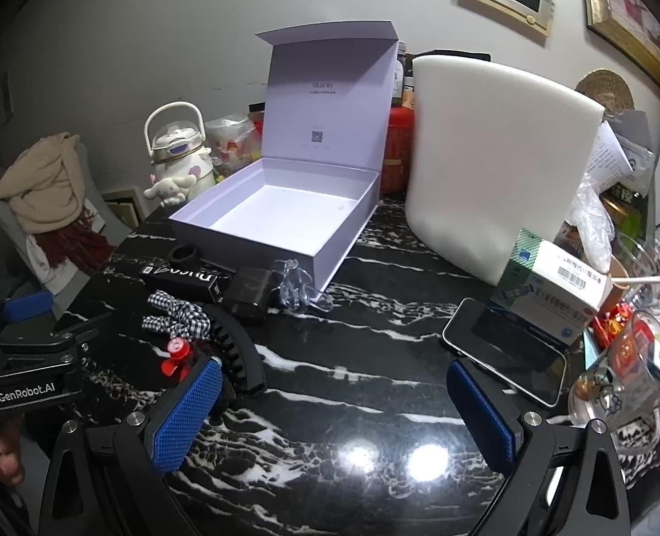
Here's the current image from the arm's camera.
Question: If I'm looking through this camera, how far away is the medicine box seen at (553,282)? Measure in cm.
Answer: About 19.8 cm.

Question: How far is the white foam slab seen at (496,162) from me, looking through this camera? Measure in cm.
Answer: About 23.2 cm.

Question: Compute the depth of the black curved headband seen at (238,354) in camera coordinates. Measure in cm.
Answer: About 21.8 cm.

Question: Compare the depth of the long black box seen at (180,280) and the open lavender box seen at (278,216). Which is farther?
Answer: The open lavender box.

